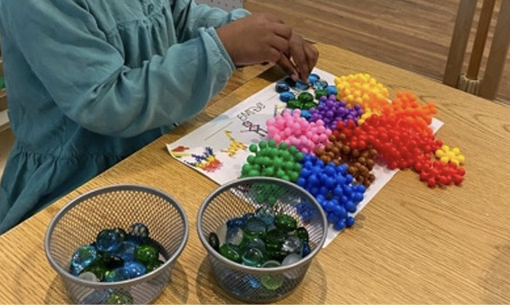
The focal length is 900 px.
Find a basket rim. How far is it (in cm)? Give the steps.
Position in the image: (127, 281)
Edges: (46, 249), (187, 222)
Size in pixels = sqrt((187 - 46)**2 + (249 - 222)**2) = 144 px
Physical size ~ 14.6 cm
Depth = focal length * physical size / size in pixels = 900 * 14.6 / 144 = 91.2 cm
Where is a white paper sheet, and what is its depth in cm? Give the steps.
Position in the image: (252, 134)
Edges: (169, 144), (435, 132)
Size in pixels = sqrt((435 - 169)**2 + (144 - 132)**2) = 266 px
Physical size ~ 35.0 cm
Depth = focal length * physical size / size in pixels = 900 * 35.0 / 266 = 118.4 cm
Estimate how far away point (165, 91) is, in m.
1.12
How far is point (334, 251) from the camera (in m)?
1.00
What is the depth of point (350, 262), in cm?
99.1
